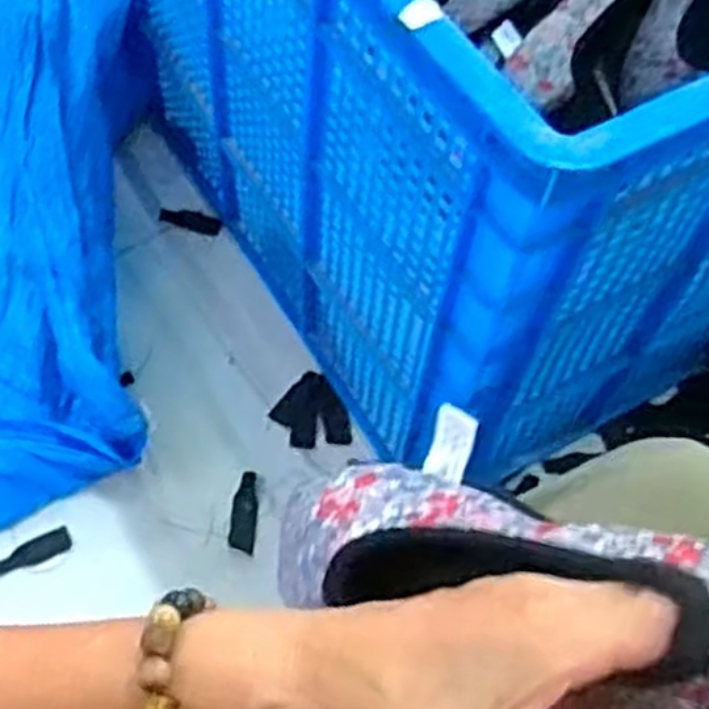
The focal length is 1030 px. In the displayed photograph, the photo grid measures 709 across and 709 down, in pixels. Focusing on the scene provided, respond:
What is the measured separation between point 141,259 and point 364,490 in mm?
774

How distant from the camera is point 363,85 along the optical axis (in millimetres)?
727

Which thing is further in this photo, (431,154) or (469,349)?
(469,349)

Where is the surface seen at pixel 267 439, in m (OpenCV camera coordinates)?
(-0.090, 0.086, 1.043)

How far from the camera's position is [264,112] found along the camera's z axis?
3.005ft

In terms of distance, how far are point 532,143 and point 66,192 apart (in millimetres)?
578

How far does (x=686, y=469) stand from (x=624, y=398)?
54.4 centimetres

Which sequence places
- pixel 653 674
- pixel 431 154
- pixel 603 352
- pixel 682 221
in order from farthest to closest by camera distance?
1. pixel 603 352
2. pixel 682 221
3. pixel 431 154
4. pixel 653 674

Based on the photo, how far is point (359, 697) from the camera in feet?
0.899

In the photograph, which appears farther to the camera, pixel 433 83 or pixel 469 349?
pixel 469 349

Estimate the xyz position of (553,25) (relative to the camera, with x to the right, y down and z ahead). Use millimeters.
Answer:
(190, -318, 1028)

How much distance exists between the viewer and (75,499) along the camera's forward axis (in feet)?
3.233

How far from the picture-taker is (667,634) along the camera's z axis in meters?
0.278

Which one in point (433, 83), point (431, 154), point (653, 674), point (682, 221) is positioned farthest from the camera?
point (682, 221)

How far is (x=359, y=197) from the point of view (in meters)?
0.813

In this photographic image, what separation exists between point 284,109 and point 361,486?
50.0 centimetres

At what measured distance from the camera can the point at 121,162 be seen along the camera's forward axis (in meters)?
1.205

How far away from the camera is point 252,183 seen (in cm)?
104.6

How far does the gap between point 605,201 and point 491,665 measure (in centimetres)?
41.6

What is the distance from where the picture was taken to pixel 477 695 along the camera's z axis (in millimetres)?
268

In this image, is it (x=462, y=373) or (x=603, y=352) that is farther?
(x=603, y=352)

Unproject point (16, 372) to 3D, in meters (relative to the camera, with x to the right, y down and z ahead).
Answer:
(-0.344, 0.018, 1.020)

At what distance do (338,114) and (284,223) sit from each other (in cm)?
22.8
